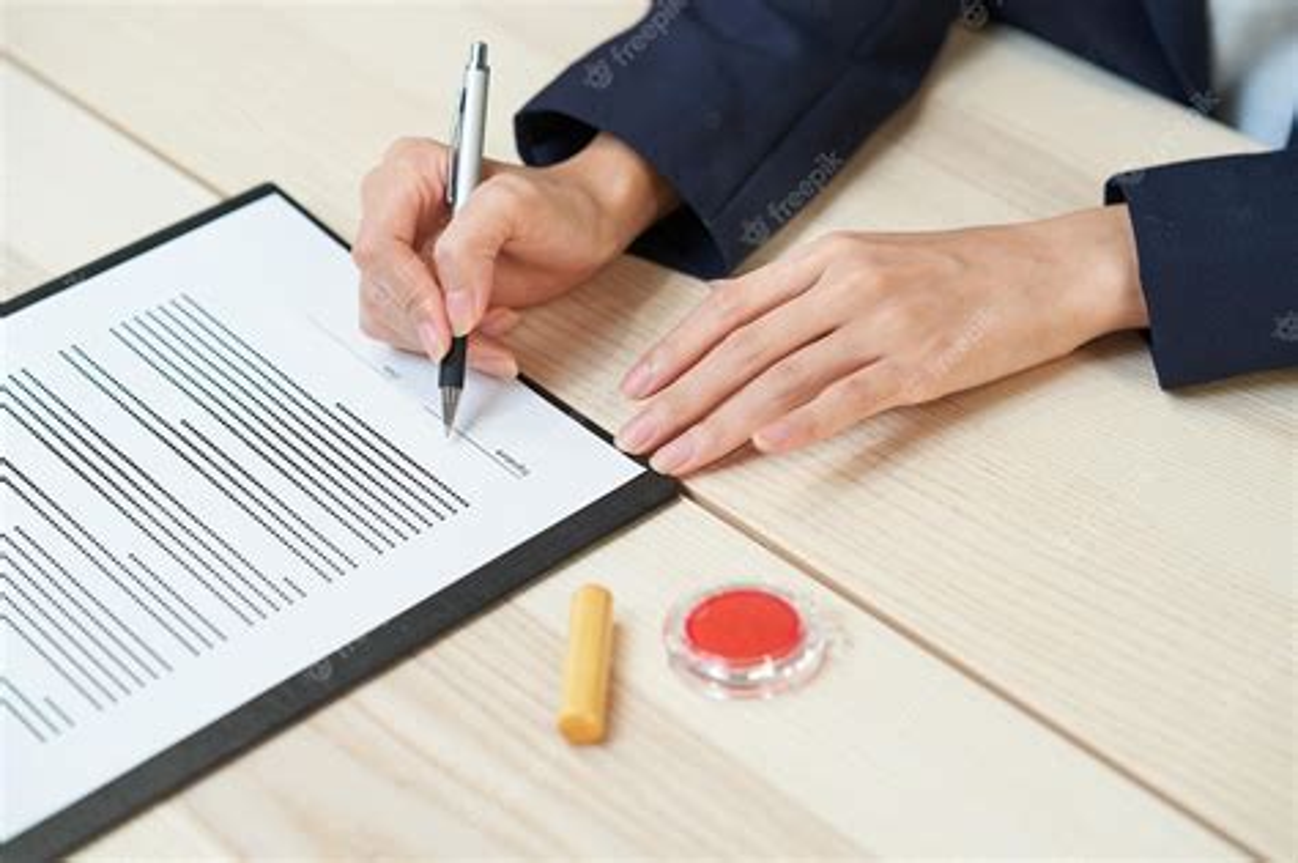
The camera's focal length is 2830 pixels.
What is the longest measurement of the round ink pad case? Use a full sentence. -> The actual length of the round ink pad case is close to 47 mm.
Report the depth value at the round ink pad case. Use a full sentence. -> From where the picture was taken, the round ink pad case is about 820 mm away.
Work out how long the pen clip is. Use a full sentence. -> Measured along its longest side, the pen clip is about 38 mm.
